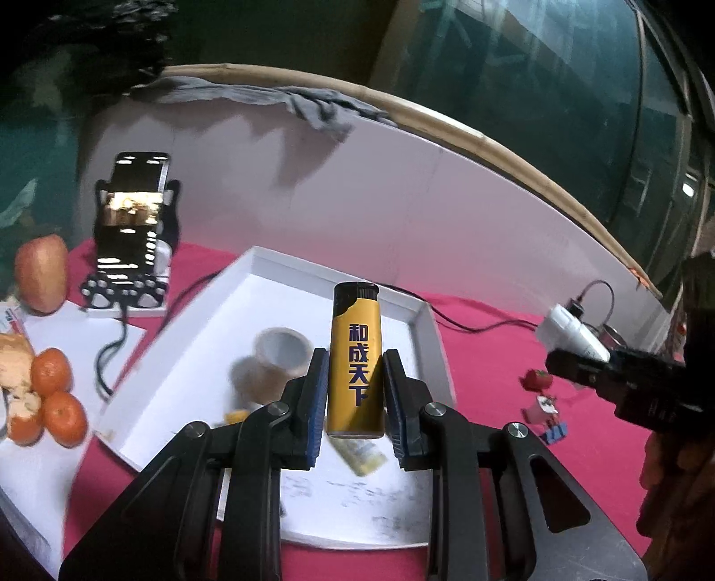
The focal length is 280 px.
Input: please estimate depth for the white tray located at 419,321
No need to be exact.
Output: roughly 37 centimetres
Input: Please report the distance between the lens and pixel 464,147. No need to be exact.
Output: roughly 39 centimetres
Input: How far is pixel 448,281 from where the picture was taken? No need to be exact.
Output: roughly 48 centimetres
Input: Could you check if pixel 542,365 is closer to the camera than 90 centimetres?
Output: yes
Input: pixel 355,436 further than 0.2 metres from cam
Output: no
